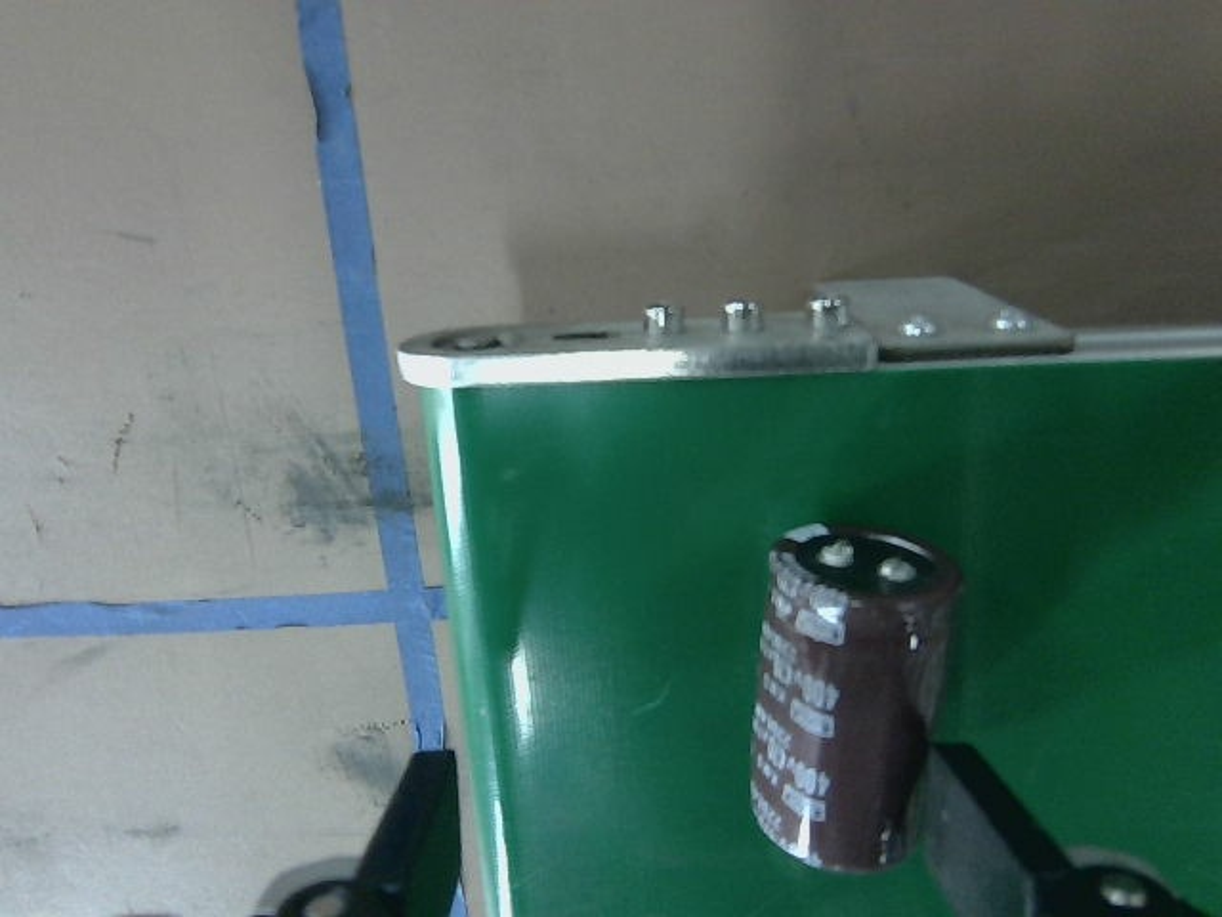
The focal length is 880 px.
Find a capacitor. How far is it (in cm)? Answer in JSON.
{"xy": [854, 631], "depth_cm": 13.8}
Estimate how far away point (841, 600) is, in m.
0.14
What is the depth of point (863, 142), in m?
0.20
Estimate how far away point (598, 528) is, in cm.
16.0
